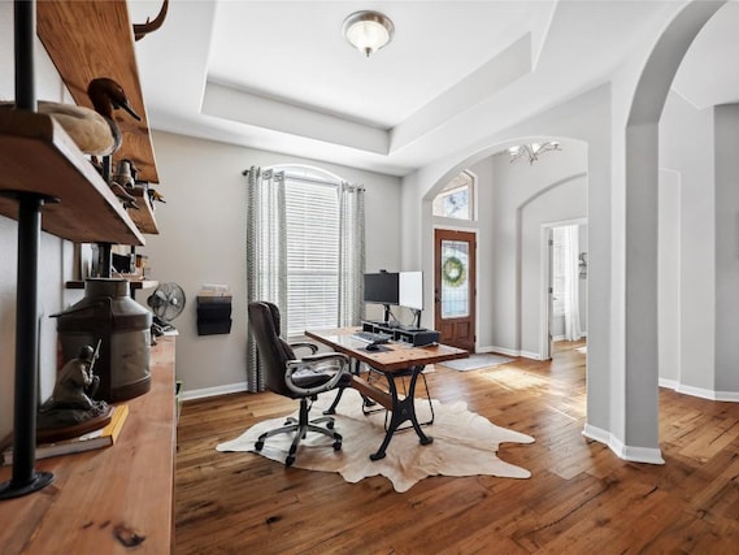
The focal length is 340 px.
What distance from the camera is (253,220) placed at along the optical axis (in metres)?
4.04

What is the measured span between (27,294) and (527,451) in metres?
2.91

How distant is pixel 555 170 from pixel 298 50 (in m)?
4.07

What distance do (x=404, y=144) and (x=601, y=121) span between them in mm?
2030

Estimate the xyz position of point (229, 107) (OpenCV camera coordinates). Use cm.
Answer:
(-137, -167, 343)

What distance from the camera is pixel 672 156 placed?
3928 millimetres

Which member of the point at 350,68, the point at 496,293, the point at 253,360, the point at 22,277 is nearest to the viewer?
the point at 22,277

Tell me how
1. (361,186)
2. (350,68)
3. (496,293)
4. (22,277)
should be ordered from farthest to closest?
(496,293), (361,186), (350,68), (22,277)

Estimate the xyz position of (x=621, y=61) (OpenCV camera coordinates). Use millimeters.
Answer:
(1846, -1575, 2414)

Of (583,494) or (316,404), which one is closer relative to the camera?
(583,494)

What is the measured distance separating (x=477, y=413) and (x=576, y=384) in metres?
1.81

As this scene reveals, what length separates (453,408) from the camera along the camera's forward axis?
133 inches

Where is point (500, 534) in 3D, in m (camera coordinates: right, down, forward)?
(0.68, 1.32, 1.72)

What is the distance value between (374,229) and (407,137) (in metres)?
1.39

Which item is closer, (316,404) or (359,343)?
(359,343)

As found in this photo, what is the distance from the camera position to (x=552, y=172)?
5.10m

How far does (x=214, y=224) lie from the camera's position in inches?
155

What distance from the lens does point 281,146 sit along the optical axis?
4067mm

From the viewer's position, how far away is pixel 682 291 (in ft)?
12.8

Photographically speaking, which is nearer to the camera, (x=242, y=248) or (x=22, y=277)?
(x=22, y=277)

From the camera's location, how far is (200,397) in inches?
150

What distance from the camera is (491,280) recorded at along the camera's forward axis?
6.14 metres

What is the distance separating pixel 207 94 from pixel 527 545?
13.8 feet
